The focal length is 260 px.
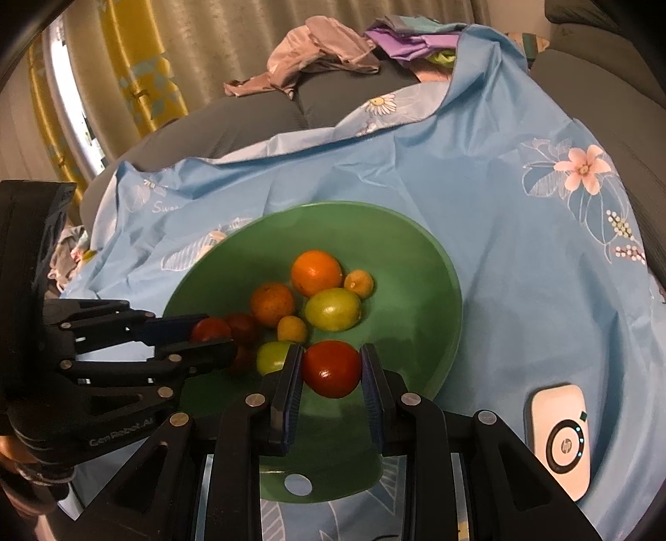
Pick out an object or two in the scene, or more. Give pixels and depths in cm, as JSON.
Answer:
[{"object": "green bowl", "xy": [416, 258], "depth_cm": 17.6}]

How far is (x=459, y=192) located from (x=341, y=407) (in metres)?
0.325

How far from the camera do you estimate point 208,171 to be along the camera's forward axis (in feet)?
1.600

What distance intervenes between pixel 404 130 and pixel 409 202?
194 mm

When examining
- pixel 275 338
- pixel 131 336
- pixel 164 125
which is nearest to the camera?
pixel 131 336

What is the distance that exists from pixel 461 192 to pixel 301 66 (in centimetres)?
41.8

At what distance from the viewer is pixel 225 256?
8.58 inches

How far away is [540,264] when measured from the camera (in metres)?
0.216

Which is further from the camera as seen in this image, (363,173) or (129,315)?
(363,173)

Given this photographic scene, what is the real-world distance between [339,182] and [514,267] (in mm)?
263

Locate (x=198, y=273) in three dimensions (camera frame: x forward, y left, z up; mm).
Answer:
(200, 115, 10)

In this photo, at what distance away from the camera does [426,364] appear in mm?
158

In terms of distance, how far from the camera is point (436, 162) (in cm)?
39.0

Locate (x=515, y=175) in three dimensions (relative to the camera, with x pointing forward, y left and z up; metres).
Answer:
(0.321, -0.311, 0.185)

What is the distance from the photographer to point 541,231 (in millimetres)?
247

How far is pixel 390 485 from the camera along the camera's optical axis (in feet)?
0.381

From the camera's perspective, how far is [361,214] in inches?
8.06

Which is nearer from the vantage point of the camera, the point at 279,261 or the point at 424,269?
the point at 424,269
